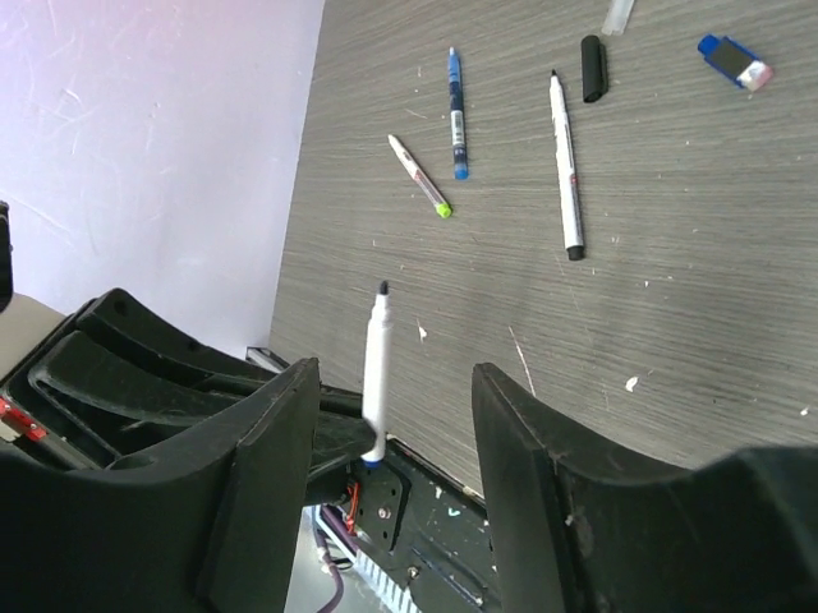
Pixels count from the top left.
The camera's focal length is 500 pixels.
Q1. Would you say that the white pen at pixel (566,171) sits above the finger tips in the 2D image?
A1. Yes.

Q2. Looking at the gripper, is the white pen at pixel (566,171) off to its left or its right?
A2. Right!

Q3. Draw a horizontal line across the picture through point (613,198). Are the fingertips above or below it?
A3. The fingertips appear below point (613,198) in the picture.

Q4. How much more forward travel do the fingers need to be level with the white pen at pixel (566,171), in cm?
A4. Around 19 centimeters to go.

